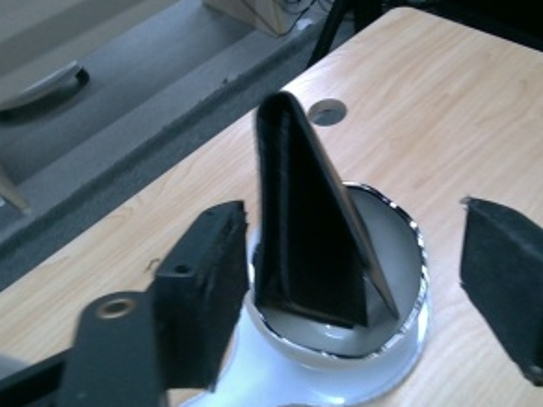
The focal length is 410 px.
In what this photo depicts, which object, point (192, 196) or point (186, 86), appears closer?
point (192, 196)

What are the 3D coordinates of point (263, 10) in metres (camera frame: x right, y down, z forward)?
(-0.029, -0.762, 1.604)

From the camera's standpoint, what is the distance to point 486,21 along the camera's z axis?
0.915m

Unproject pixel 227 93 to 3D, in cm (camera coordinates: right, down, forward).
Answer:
(-15.7, -40.6, 152.5)

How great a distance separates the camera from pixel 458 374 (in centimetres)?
29.6

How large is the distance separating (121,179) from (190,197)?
3.271ft

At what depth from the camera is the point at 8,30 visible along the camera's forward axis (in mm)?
1113

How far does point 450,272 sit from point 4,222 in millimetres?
1389

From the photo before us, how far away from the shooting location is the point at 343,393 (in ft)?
0.986

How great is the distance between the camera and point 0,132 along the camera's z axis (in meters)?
1.639

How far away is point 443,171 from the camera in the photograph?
0.408m

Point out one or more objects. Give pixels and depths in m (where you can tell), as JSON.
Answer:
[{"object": "white bowl", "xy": [404, 262], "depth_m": 0.298}, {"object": "black wallet", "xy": [311, 225]}]

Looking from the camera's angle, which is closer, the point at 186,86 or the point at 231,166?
the point at 231,166

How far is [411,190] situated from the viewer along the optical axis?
0.404 meters

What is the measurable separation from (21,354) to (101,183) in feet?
3.485

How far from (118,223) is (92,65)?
1569 millimetres

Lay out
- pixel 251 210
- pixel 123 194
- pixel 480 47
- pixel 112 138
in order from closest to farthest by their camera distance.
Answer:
pixel 251 210
pixel 480 47
pixel 123 194
pixel 112 138

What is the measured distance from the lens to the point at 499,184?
38.4 centimetres
